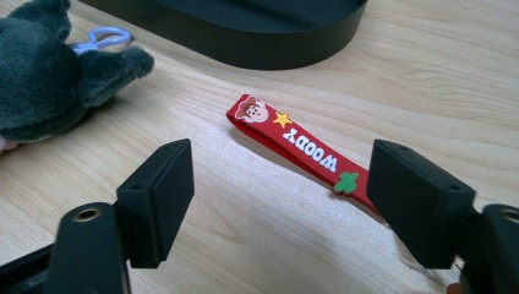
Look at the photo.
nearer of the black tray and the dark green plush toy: The dark green plush toy.
